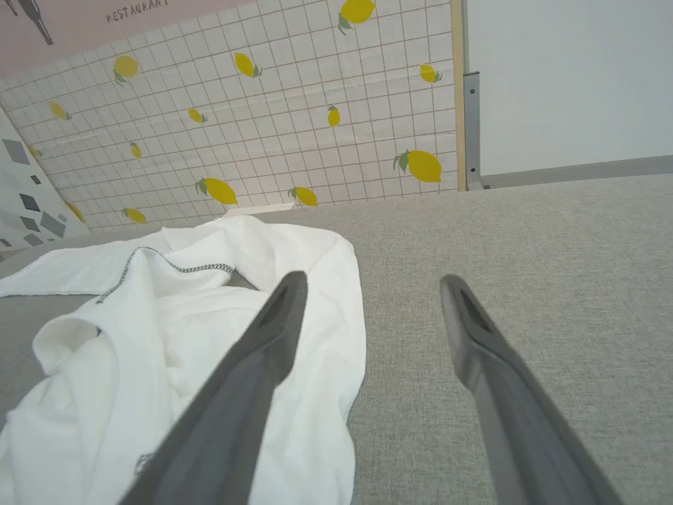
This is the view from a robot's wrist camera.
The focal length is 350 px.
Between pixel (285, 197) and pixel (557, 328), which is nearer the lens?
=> pixel (557, 328)
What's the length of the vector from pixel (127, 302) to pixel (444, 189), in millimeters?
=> 809
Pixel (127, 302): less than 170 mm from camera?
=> No.
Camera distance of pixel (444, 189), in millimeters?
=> 886
